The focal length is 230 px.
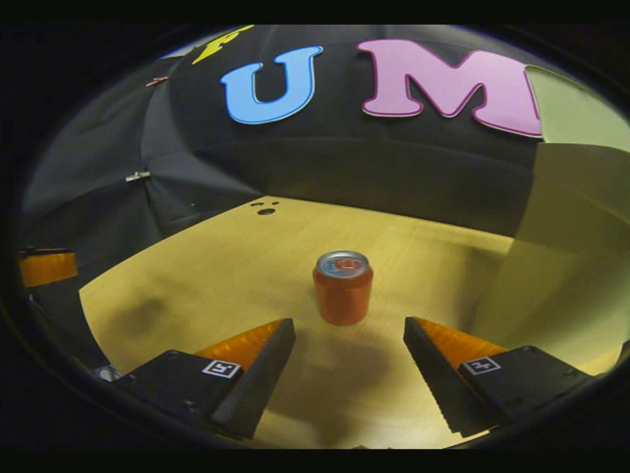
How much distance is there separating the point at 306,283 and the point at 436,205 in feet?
1.292

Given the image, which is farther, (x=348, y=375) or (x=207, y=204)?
(x=207, y=204)

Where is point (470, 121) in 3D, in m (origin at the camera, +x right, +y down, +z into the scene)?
(0.291, -0.263, 0.289)

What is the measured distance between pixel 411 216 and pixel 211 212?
69.3cm

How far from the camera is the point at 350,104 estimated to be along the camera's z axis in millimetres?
398

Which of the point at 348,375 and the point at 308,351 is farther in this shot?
the point at 308,351

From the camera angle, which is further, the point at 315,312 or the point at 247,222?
the point at 247,222

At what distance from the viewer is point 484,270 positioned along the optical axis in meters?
0.299

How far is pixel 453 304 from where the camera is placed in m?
0.240

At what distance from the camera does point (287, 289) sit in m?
0.316

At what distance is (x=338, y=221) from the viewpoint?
52.0cm

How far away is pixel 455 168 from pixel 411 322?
43.0 cm

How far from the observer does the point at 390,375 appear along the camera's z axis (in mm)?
169

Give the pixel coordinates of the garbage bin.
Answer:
(595, 251)

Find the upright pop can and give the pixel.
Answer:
[342,287]

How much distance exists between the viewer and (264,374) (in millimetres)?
85

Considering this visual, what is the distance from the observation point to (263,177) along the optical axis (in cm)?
65.2

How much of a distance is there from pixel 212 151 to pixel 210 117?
0.424 ft

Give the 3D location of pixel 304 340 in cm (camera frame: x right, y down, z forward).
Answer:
(-1.6, 13.5, 22.7)
